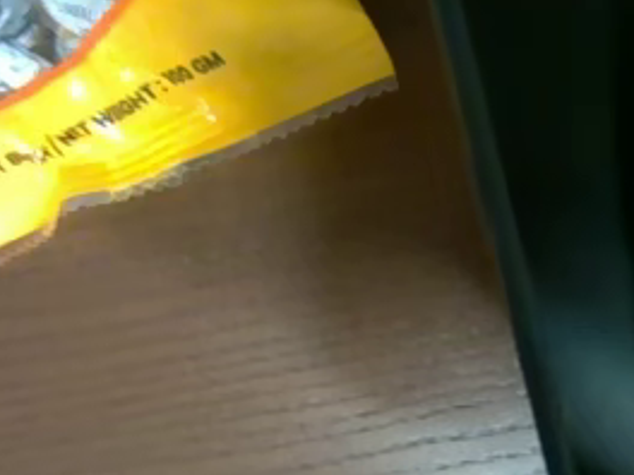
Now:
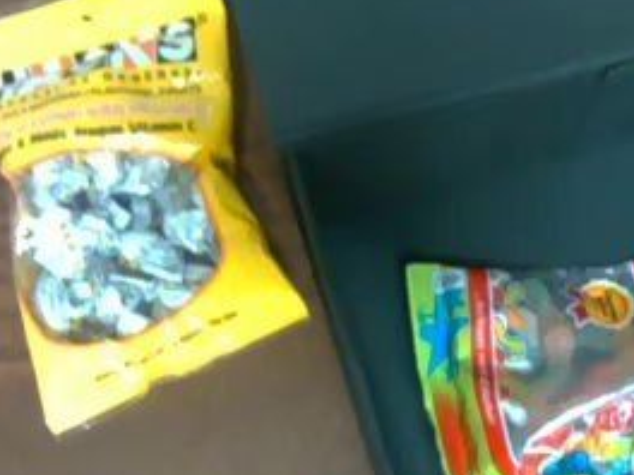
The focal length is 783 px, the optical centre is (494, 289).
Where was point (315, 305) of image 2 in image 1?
[423, 40]
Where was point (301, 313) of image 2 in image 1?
[375, 66]
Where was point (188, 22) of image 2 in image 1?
out of view
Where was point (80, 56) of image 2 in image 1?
out of view
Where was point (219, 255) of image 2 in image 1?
out of view
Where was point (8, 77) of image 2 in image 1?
out of view
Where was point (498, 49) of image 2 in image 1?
out of view
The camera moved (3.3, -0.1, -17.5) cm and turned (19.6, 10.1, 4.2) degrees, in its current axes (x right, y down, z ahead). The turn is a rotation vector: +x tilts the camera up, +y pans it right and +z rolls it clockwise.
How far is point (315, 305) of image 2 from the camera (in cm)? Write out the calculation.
Match in image 1: (423, 40)
Lens distortion: small
Corrected for the turn = (423, 40) rotated by (-19.6, -10.1, -4.2) degrees = (277, 324)
Parallax in x = 277 - 315 = -38 px
Pixels from centre = 277 - 494 = -217 px
Depth = (focal length · move right - pixels from centre · move ahead) / parallax = (783 · 3.3 - (-217) · (-17.5)) / (-38) = (2583.9 - 3797.5) / (-38) = -1213.6 / (-38) = 31.9 cm
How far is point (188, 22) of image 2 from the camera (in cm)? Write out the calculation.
Match in image 1: out of view, so can't triangulate
Estimated depth ≈ 30.5 cm
